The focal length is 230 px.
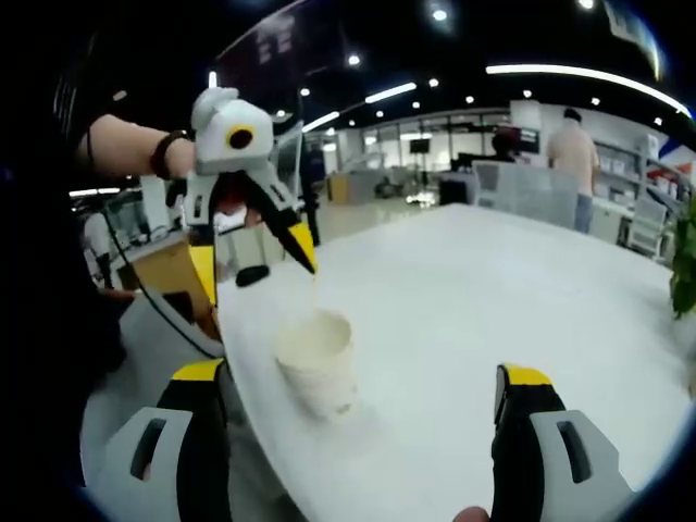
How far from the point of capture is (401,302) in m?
0.41

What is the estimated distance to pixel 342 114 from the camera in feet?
16.73

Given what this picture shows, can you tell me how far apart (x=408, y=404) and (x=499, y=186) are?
3.721 ft

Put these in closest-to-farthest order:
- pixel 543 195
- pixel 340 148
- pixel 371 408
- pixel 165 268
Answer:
pixel 371 408
pixel 543 195
pixel 165 268
pixel 340 148

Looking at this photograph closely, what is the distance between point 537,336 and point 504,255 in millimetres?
327

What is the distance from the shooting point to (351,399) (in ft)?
0.65

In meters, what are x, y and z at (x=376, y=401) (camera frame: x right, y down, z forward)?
(0.020, 0.158, 0.233)

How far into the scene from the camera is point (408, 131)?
202.98 inches

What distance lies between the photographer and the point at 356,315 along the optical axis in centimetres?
39.1

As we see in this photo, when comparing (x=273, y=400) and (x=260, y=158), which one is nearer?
(x=260, y=158)

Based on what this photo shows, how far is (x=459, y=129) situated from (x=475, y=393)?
6.22 meters

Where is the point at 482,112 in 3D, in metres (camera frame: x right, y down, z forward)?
(3.006, -3.740, 4.162)

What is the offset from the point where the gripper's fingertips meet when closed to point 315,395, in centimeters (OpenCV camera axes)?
(-4.8, 5.3, 4.0)

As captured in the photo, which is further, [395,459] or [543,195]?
[543,195]

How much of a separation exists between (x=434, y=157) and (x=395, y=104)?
68.65 inches

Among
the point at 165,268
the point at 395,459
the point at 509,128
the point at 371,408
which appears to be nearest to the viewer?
the point at 395,459

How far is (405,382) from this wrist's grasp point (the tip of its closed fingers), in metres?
0.16

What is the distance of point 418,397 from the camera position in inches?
9.06

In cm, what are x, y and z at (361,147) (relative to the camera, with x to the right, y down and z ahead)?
(4.6, -303.5, 542.8)

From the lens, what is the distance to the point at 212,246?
0.17 meters

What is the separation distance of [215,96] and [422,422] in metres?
0.38

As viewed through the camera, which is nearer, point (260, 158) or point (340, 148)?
point (260, 158)

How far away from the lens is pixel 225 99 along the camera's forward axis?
0.14 meters

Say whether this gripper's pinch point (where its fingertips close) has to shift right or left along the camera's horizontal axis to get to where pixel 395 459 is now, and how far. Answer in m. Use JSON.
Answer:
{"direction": "right", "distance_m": 0.023}

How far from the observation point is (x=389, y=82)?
354.7 centimetres

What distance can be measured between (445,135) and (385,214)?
2.95m

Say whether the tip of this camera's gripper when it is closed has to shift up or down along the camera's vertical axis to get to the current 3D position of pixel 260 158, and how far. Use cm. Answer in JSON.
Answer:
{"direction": "up", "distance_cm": 16.1}
